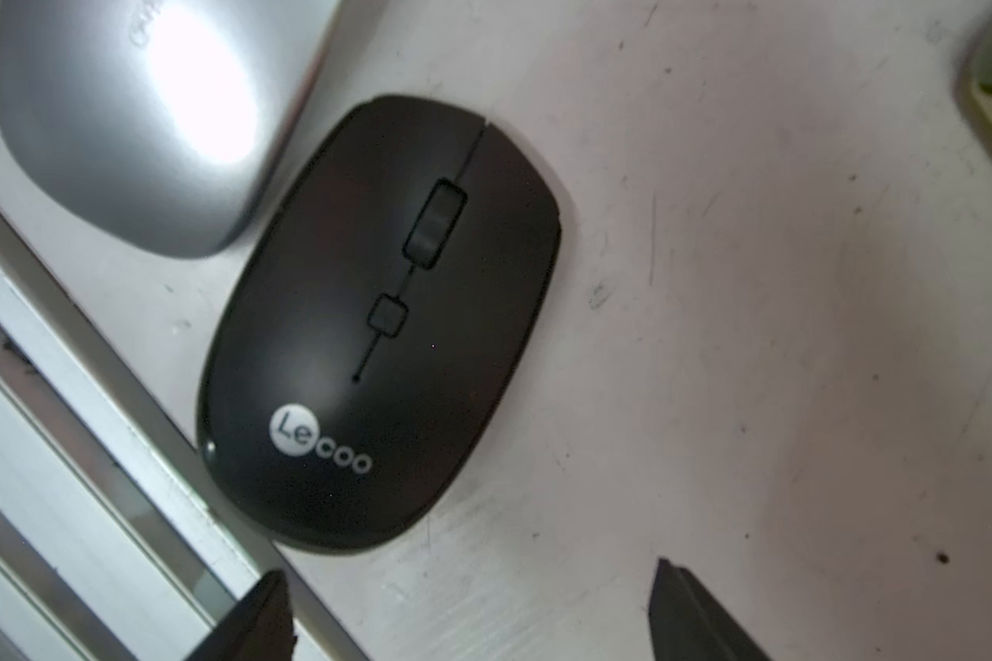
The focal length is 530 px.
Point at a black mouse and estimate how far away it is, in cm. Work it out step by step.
Position in the image: (393, 284)
Opposite edges: (270, 532), (484, 119)
Apparent size = √((484 - 270)² + (532 - 119)²) = 465 px
Physical size ≈ 8.8 cm
Distance = focal length × physical size / apparent size = 530 × 8.8 / 465 = 10.0 cm
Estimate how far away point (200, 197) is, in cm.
10.7
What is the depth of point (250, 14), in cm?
9.7
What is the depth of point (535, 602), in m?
0.143
